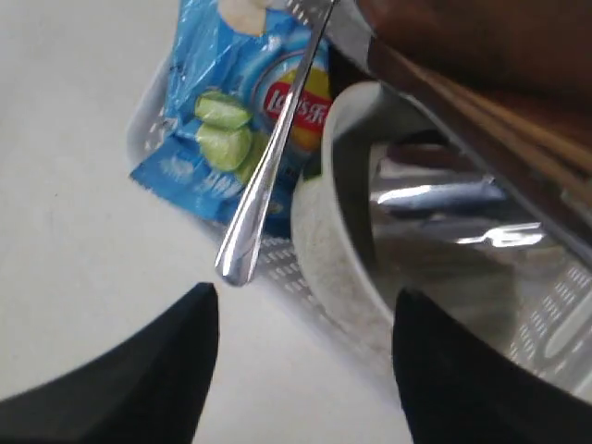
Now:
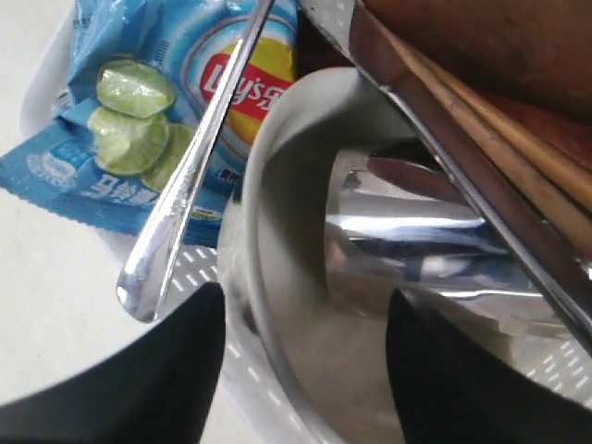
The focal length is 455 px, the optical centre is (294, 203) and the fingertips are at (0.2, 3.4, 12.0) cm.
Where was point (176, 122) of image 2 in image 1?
[255, 131]
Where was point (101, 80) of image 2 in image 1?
[199, 107]
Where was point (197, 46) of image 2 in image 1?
[262, 78]
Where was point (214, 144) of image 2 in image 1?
[285, 143]
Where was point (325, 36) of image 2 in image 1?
[352, 62]
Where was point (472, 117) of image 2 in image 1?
[469, 105]
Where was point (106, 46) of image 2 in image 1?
[203, 81]
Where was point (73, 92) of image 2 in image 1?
[181, 116]
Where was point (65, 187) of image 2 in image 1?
[185, 181]
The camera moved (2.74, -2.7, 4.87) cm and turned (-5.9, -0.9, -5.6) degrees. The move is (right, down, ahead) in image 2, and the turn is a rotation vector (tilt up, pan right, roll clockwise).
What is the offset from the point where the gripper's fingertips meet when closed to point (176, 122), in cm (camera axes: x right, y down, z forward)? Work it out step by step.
Match in image 1: (255, 131)
Lens distortion: small
Corrected for the turn = (255, 131) rotated by (5.9, 0.9, 5.6) degrees = (271, 79)
Parallax in x = 271 - 176 = 95 px
Pixels from centre = 271 - 294 = -23 px
Depth = (focal length * move right - pixels from centre * move ahead) / parallax = (455 * 2.74 - (-23) * 4.87) / 95 = (1246.7 - (-112.01)) / 95 = 1358.71 / 95 = 14.3 cm
Right of the camera = (x - centre x) * depth / focal length = (176 - 294) * 14.3 / 455 = -3.7 cm
Down from the camera = (y - centre y) * depth / focal length = (122 - 203) * 14.3 / 455 = -2.5 cm
Offset = (right, down, depth) - fingertips = (-3.7, -2.5, 14.3) - (0.2, 3.4, 12.0) = (-3.9, -5.9, 2.3) cm
Between the fingers? no
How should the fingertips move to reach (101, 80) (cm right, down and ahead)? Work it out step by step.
Match in image 1: (199, 107)
Lens distortion: small
Corrected for the turn = (199, 107) rotated by (5.9, 0.9, 5.6) degrees = (216, 48)
Parallax in x = 216 - 101 = 115 px
Pixels from centre = 216 - 294 = -78 px
Depth = (focal length * move right - pixels from centre * move ahead) / parallax = (455 * 2.74 - (-78) * 4.87) / 115 = (1246.7 - (-379.86)) / 115 = 1626.56 / 115 = 14.1 cm
Right of the camera = (x - centre x) * depth / focal length = (101 - 294) * 14.1 / 455 = -6.0 cm
Down from the camera = (y - centre y) * depth / focal length = (80 - 203) * 14.1 / 455 = -3.8 cm
Offset = (right, down, depth) - fingertips = (-6.0, -3.8, 14.1) - (0.2, 3.4, 12.0) = (-6.2, -7.2, 2.1) cm
Between the fingers? no
